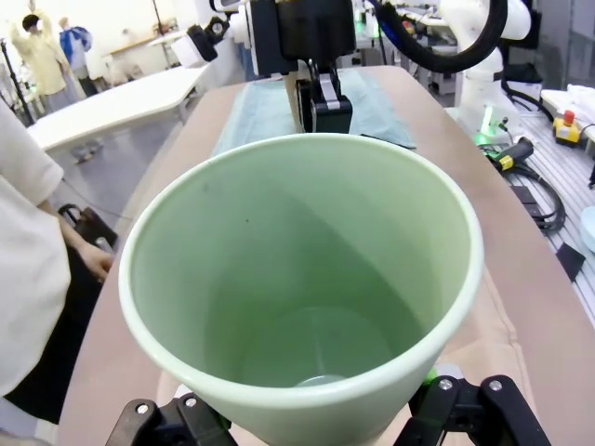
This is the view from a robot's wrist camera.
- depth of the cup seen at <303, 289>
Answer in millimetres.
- 155 mm
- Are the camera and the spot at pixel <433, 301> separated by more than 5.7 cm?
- yes
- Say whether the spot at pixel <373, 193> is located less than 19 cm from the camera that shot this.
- yes
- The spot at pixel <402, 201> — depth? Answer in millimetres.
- 111 mm
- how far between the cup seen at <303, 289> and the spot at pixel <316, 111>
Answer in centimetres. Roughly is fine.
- 14 cm
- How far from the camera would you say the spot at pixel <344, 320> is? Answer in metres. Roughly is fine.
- 0.16 m
